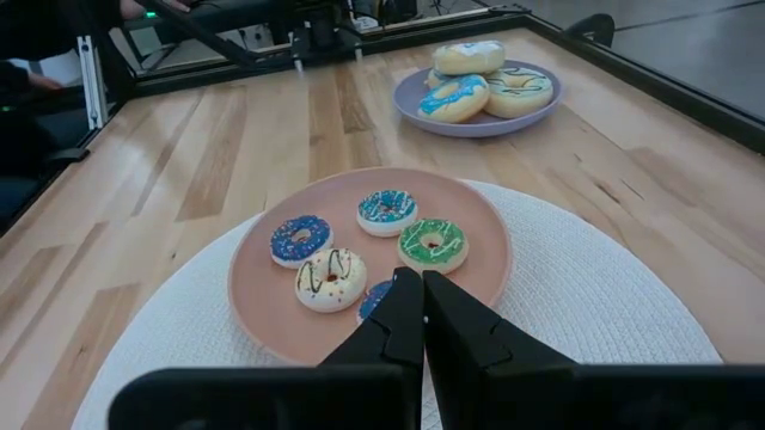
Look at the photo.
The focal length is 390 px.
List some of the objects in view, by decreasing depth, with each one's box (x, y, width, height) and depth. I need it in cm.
1. purple plate: [393, 60, 169, 77]; 49.1 cm
2. cream donut: [426, 68, 32, 20]; 46.1 cm
3. cream donut: [484, 67, 69, 51]; 42.2 cm
4. light blue donut: [420, 74, 66, 41]; 42.0 cm
5. cream donut: [433, 41, 73, 34]; 41.5 cm
6. cream donut: [417, 74, 72, 49]; 39.7 cm
7. light blue donut: [357, 190, 60, 33]; 31.1 cm
8. white donut: [356, 190, 62, 48]; 30.6 cm
9. dark blue donut: [270, 215, 61, 47]; 29.6 cm
10. green donut: [398, 219, 69, 46]; 27.9 cm
11. white donut: [295, 248, 72, 65]; 26.8 cm
12. pink plate: [228, 168, 284, 198]; 26.8 cm
13. white round placemat: [73, 182, 648, 248]; 25.4 cm

